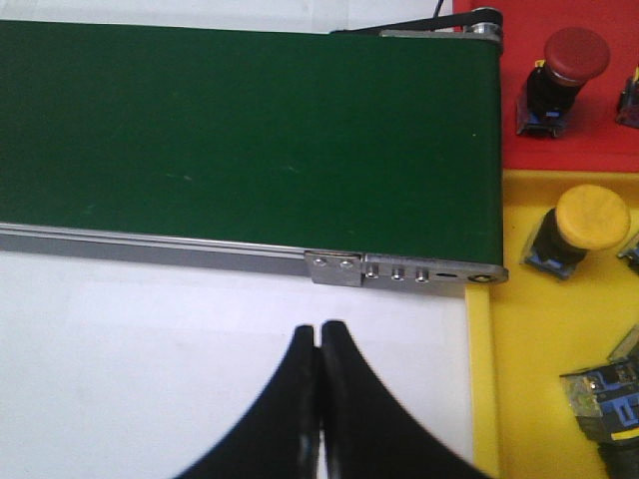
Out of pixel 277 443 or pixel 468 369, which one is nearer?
pixel 277 443

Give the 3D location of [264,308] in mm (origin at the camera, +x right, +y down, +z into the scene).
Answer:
(-36, 56, 341)

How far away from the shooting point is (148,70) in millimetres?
324

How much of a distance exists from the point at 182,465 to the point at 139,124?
215 millimetres

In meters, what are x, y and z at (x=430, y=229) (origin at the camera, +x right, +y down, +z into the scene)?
(0.065, 0.001, 0.278)

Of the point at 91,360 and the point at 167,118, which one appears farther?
the point at 91,360

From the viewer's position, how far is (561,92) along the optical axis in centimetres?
31.7

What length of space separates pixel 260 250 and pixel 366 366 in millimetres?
198

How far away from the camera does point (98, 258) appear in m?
0.358

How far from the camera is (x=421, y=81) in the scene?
31.0 cm

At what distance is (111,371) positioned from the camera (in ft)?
1.088

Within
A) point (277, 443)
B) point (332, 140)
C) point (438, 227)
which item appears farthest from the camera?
point (332, 140)

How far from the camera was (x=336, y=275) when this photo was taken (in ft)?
1.029

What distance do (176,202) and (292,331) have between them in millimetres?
117

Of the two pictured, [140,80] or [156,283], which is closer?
[140,80]

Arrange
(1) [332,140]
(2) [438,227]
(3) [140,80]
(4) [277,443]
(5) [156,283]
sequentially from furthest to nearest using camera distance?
(5) [156,283] > (3) [140,80] > (1) [332,140] > (2) [438,227] > (4) [277,443]

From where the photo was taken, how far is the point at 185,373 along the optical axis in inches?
12.93

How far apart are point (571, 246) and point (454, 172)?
0.250ft

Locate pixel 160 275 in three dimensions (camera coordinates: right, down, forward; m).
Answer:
(-0.111, 0.034, 0.352)

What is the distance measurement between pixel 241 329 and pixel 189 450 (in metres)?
0.080

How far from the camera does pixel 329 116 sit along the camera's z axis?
30.5cm

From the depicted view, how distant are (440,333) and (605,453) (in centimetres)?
11.1

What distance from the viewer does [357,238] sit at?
0.279 m
